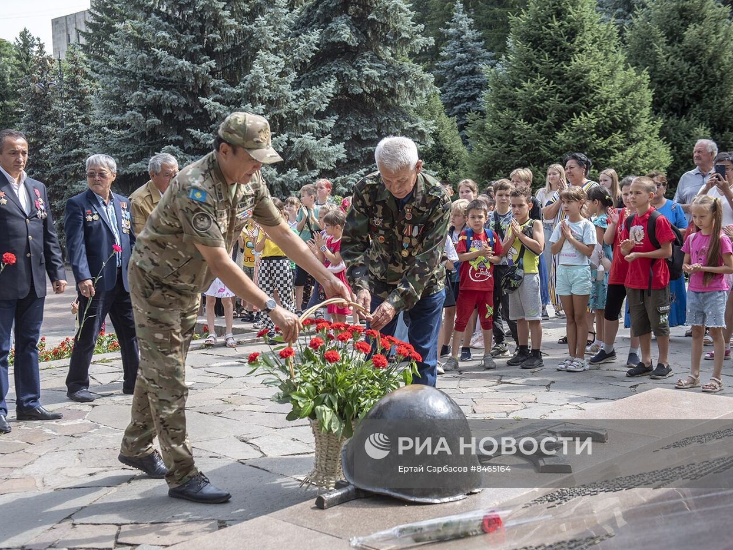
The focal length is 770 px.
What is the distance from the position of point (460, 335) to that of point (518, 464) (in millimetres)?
4133

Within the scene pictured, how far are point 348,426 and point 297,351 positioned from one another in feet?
3.35

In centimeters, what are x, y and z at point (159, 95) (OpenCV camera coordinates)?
(-506, -438, 1865)

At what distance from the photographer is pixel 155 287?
161 inches

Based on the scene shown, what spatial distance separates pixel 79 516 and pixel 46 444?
157 centimetres

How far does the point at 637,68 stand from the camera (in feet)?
67.5

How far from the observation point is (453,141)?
27258 millimetres

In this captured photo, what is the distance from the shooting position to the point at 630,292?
7556 mm

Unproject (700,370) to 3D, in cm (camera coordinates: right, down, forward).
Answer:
(328, 94, 760)

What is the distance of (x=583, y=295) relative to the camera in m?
8.02

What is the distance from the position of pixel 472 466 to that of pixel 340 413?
28.7 inches

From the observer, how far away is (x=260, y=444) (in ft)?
17.5

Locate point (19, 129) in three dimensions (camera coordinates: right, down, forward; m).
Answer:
(-13.31, -5.58, 29.17)

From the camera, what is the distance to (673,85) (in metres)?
19.8

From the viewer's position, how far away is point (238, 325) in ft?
36.7

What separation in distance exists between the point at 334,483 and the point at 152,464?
126 centimetres

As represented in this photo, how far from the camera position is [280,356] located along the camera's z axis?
3.93 m

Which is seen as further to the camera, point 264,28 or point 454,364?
point 264,28

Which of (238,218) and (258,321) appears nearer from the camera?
(238,218)

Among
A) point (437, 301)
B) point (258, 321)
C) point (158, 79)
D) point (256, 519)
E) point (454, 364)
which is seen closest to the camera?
point (256, 519)

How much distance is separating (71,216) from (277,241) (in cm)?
299

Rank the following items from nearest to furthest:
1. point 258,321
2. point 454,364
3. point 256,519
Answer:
point 256,519
point 454,364
point 258,321

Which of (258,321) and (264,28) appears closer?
(258,321)
